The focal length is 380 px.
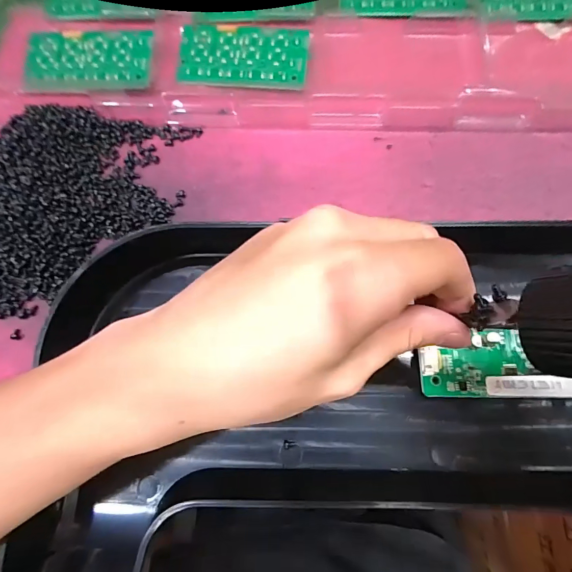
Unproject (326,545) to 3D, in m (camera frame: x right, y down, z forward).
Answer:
(0.034, 0.224, 0.331)

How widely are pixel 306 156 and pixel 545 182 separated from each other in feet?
0.522

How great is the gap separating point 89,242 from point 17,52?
0.558 ft

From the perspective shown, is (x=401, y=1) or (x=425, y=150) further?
(x=401, y=1)

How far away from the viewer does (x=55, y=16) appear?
0.297 m

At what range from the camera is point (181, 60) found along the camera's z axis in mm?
283

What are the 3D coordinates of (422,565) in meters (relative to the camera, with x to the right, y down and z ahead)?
(0.123, 0.251, 0.346)

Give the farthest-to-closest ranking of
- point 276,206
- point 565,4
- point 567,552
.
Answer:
point 567,552 > point 565,4 > point 276,206

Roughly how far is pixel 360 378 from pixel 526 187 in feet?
0.650

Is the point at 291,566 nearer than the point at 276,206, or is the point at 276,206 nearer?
the point at 276,206

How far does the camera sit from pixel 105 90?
27.0 cm

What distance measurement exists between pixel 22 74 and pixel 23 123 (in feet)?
0.159

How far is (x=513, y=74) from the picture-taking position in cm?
28.0

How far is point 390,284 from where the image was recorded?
11.4cm

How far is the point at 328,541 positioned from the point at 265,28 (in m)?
0.416

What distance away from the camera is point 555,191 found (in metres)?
0.253

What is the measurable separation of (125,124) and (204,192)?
7.7cm

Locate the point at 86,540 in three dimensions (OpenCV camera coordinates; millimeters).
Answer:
(-103, 131, 198)

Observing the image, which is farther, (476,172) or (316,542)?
(316,542)

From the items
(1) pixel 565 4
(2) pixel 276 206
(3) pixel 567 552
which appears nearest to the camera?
(2) pixel 276 206

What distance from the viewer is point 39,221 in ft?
0.783

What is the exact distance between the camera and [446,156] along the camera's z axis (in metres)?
0.261

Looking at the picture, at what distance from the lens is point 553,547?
0.528 meters
